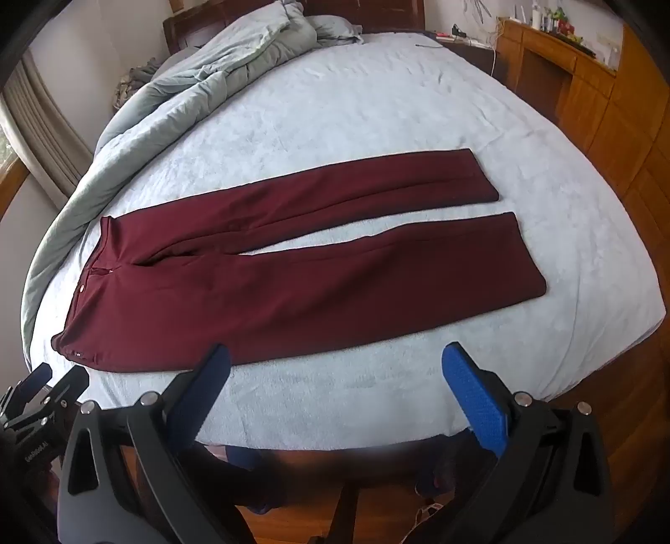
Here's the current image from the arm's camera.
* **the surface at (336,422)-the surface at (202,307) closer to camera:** the surface at (336,422)
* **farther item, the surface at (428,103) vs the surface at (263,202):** the surface at (428,103)
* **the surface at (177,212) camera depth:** 46.5 centimeters
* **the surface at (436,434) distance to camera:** 23.1 centimeters
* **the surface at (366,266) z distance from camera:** 32.5 centimeters
